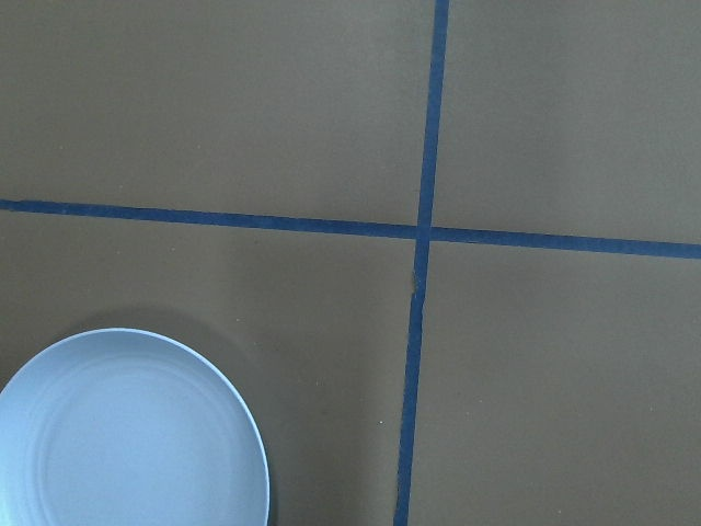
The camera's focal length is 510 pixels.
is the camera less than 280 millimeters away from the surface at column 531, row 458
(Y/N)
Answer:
N
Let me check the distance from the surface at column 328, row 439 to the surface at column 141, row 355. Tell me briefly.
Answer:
Looks like 157 millimeters.
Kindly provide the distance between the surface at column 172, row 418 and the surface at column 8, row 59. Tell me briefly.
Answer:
It's about 333 millimeters.
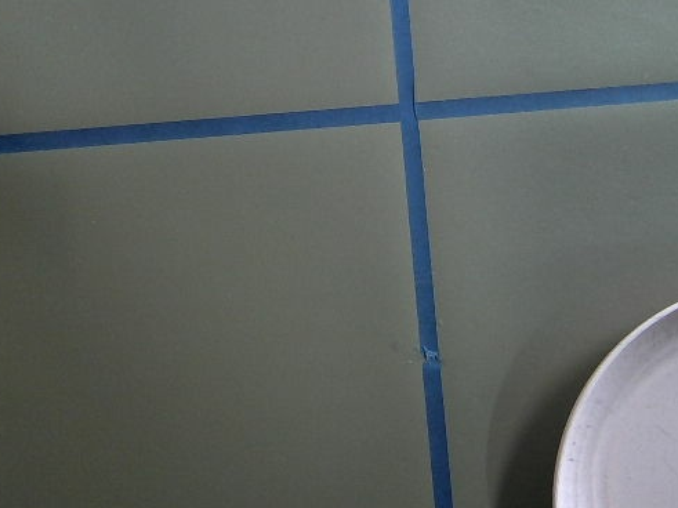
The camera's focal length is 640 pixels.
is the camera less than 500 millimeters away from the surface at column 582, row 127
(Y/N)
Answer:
Y
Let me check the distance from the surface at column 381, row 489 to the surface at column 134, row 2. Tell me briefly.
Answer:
Looks like 296 millimeters.
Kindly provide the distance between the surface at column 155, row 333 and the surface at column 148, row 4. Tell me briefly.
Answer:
It's about 177 millimeters.
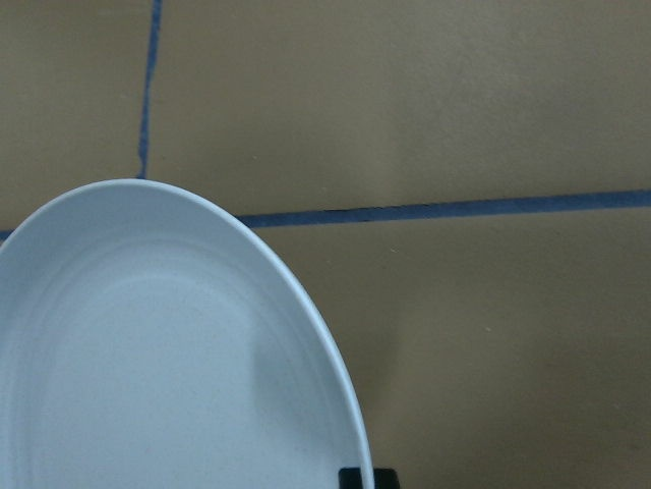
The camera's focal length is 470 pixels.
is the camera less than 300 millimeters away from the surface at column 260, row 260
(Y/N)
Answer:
Y
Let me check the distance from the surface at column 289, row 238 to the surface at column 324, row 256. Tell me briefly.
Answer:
Looks like 31 millimeters.
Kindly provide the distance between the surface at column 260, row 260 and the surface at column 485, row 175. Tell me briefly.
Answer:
It's about 200 millimeters.
